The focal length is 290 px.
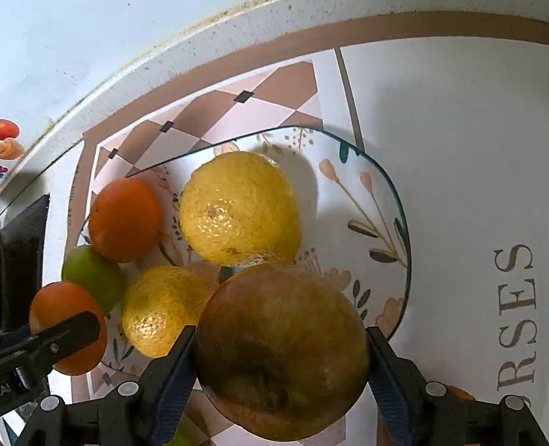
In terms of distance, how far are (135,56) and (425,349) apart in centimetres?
34.8

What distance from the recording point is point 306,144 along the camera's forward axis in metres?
0.166

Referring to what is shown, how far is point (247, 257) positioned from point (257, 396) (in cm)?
7.2

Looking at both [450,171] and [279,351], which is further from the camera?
[450,171]

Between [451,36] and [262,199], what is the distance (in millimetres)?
212

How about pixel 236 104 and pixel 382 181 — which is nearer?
pixel 382 181

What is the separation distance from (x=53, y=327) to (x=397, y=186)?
0.210 m

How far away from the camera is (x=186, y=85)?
257 millimetres

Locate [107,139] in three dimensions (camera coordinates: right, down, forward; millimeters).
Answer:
(-196, -104, 295)

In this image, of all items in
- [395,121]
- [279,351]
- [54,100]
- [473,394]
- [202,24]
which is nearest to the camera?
[279,351]

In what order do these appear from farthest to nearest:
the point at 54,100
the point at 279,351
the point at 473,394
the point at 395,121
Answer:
the point at 54,100 > the point at 395,121 > the point at 473,394 > the point at 279,351

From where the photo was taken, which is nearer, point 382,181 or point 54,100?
point 382,181

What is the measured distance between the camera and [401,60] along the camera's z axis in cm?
18.1

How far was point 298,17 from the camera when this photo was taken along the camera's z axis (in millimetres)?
205

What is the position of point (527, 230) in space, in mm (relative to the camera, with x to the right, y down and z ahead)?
(152, -1, 125)

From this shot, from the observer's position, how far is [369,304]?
5.48 inches

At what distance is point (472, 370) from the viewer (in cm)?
12.1

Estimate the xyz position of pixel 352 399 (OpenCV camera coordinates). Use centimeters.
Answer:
(2.6, 5.7, 8.0)

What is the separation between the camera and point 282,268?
0.096 meters

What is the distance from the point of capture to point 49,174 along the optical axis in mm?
360

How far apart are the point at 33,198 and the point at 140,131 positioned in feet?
0.990

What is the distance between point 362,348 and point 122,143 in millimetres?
303

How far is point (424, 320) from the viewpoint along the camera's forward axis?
140 mm
